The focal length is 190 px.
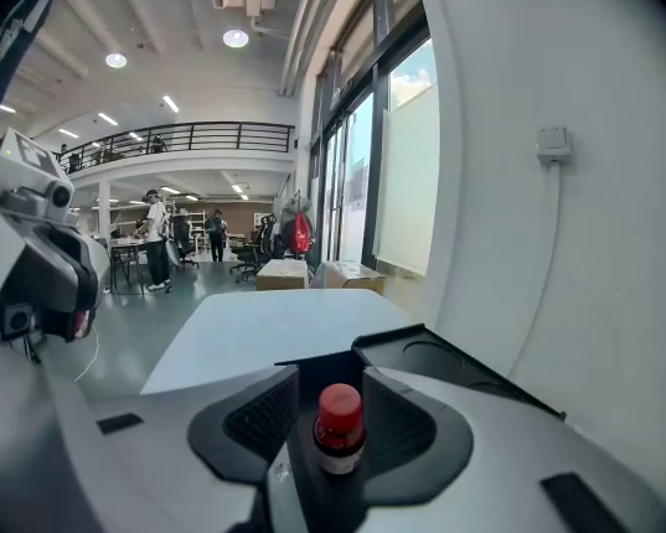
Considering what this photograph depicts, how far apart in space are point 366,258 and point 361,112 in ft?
5.554

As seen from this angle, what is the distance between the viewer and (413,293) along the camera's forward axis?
1.310 m

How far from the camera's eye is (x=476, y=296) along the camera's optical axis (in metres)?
0.477

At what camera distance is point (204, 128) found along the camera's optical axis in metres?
3.634

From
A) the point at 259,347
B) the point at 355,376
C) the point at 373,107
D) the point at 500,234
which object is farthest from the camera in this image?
the point at 373,107

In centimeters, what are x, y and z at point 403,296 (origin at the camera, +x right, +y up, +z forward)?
(56.0, -23.6, 141.3)

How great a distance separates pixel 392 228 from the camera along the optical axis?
142.5cm

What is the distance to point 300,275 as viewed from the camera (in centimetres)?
110.9

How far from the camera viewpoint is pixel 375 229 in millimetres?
1601

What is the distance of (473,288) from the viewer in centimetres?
49.0

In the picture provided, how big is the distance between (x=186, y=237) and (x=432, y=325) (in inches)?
185.98

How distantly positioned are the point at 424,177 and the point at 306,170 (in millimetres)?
3246

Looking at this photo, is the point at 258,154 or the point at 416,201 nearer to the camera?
the point at 416,201

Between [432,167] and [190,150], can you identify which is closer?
[432,167]

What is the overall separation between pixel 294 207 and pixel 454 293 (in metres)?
2.796

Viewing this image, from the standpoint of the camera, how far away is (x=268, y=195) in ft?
17.330

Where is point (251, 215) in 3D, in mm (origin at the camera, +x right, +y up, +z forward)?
(-2420, 1549, 5255)

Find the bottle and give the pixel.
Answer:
[339,427]
